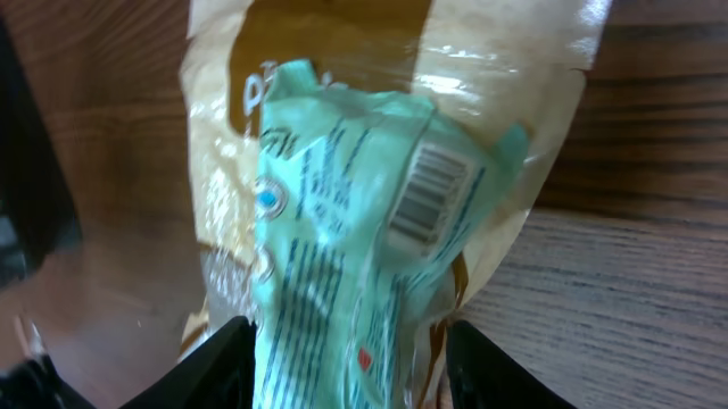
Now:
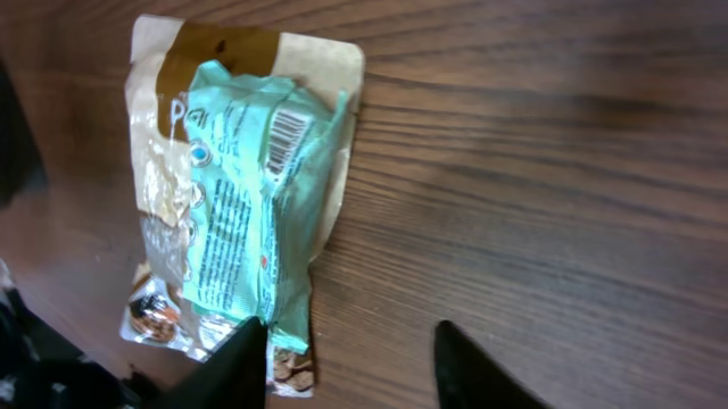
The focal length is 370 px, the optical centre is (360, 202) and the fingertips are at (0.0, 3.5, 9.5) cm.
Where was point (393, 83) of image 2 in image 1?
[674, 34]
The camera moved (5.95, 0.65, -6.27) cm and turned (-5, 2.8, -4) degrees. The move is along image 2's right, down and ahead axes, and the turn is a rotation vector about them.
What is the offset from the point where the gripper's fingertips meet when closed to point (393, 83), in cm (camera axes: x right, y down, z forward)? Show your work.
In image 1: (674, 34)
Lens distortion: small
Corrected for the turn = (674, 34) rotated by (5, -2.8, 4) degrees = (668, 23)
Disparity in x = 668 - 393 = 275 px
Pixels from centre = 668 - 360 = 308 px
Depth = (focal length · move right - pixels from centre · move ahead) / disparity = (370 · 5.95 - 308 · (-6.27)) / 275 = (2201.5 - (-1931.16)) / 275 = 4132.66 / 275 = 15.0 cm
Right of the camera = (x - centre x) · depth / focal length = (393 - 360) · 15.0 / 370 = 1.3 cm
Down from the camera = (y - centre y) · depth / focal length = (83 - 202) · 15.0 / 370 = -4.8 cm
From the fingertips = (right, down, depth) - fingertips = (1.3, -4.8, 15.0) - (0.0, 3.5, 9.5) = (1.3, -8.3, 5.5) cm
Between the fingers? no
